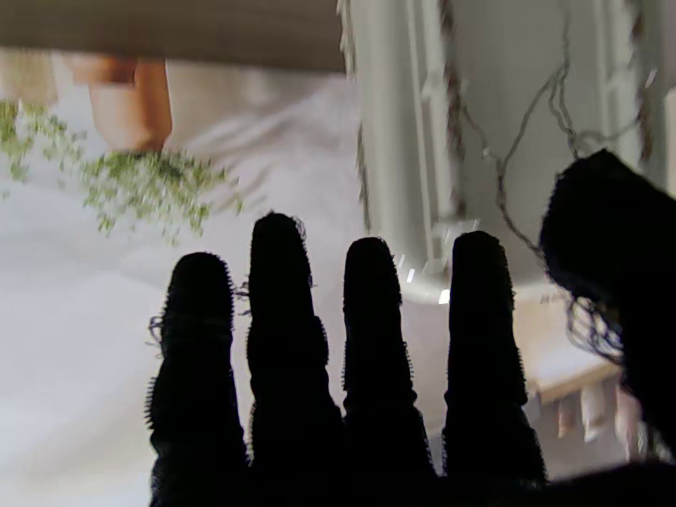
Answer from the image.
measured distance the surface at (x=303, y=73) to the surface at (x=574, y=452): 810 mm
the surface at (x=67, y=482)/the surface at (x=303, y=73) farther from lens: the surface at (x=303, y=73)
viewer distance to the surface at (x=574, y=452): 696 mm
